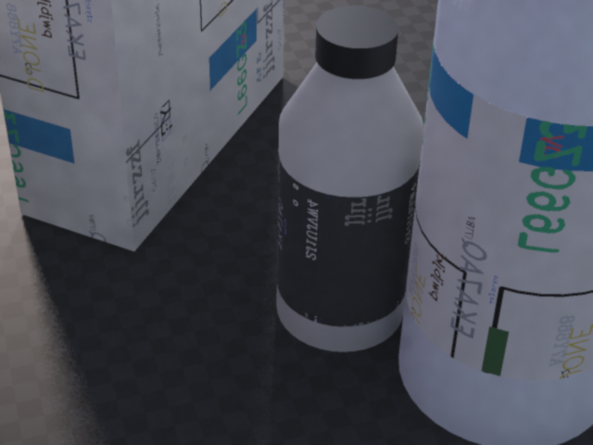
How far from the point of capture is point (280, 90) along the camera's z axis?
25.45 inches

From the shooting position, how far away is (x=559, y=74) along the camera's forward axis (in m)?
0.348

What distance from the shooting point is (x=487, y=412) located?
1.468ft

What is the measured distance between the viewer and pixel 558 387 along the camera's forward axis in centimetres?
43.6

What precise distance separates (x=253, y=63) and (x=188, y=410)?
21.2 cm

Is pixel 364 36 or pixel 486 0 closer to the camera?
pixel 486 0

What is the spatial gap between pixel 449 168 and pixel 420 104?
248 millimetres

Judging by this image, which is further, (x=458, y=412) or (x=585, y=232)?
(x=458, y=412)

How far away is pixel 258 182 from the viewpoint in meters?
0.584

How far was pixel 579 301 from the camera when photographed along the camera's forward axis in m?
0.408

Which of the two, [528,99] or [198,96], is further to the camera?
[198,96]

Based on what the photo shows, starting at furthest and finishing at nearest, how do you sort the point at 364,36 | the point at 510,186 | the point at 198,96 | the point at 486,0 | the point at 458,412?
the point at 198,96 → the point at 458,412 → the point at 364,36 → the point at 510,186 → the point at 486,0

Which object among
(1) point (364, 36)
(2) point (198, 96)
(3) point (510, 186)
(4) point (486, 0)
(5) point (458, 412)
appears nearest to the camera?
(4) point (486, 0)

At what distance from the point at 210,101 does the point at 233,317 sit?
119 millimetres

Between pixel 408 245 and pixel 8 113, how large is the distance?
0.188 metres

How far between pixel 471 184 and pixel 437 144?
2.0cm

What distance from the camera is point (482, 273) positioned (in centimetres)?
40.8

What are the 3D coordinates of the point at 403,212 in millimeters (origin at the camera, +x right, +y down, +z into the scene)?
(42, -4, 460)

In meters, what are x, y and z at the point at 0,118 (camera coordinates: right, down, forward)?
(-0.157, -0.055, 0.621)

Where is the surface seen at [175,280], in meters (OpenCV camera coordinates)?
(-0.054, 0.026, 0.528)

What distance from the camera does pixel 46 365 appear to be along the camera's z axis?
1.598ft

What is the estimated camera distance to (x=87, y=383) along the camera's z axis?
0.480 metres

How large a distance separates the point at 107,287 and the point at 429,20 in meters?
0.289
